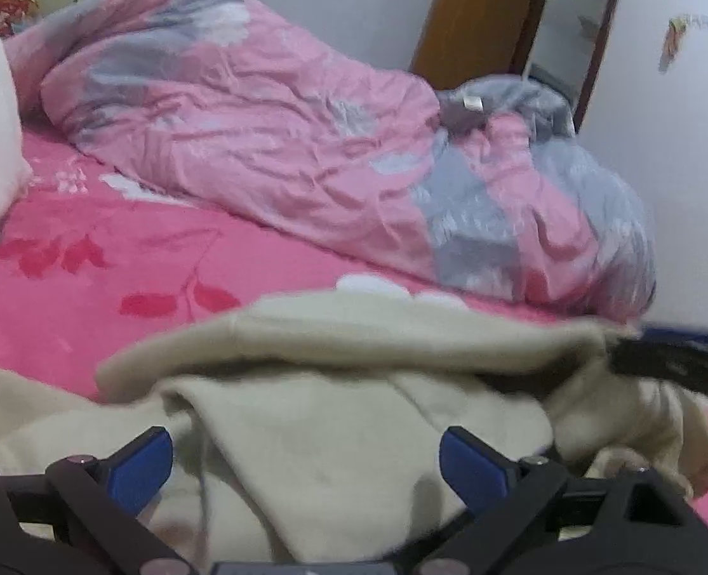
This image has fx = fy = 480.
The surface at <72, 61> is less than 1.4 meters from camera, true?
Yes
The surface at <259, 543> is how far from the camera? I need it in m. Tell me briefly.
Looks like 0.129 meters.
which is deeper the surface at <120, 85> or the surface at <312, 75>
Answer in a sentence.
My answer is the surface at <312, 75>.
